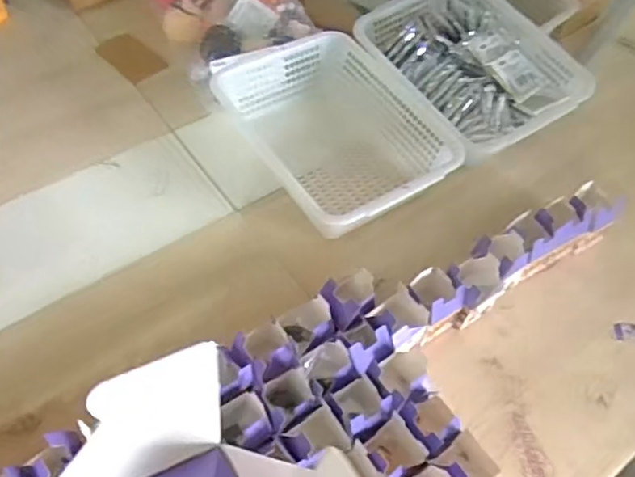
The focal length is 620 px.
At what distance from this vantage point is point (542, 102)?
3.425ft

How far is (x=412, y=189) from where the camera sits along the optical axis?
0.87 metres

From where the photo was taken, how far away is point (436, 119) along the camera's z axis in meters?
1.00

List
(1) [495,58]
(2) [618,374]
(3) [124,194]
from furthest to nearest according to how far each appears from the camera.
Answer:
(1) [495,58]
(3) [124,194]
(2) [618,374]

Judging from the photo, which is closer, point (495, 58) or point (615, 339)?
point (615, 339)

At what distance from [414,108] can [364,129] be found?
0.09 m

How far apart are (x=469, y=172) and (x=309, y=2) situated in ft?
1.79

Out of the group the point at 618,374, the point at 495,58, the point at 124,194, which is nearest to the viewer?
the point at 618,374

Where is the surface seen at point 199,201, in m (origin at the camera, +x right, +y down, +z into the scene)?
(-0.184, -0.057, 0.968)

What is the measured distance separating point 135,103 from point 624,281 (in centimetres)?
87.2

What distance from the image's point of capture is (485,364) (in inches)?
33.38

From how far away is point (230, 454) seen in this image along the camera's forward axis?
36.4 centimetres

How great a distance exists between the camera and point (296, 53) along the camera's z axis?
106.6 centimetres

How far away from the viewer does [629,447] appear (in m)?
0.79

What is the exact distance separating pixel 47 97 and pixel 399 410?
2.652 ft

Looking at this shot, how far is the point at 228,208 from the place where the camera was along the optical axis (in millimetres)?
967

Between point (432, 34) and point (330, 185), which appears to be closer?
point (330, 185)

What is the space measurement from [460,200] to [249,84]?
400 millimetres

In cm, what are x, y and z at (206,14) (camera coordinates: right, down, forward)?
(-20.3, -40.9, 113.0)

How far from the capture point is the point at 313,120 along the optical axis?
3.476 ft

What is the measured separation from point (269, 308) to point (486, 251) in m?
0.31

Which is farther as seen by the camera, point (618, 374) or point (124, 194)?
point (124, 194)

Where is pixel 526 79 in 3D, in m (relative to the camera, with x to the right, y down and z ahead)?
(0.355, -0.270, 1.052)
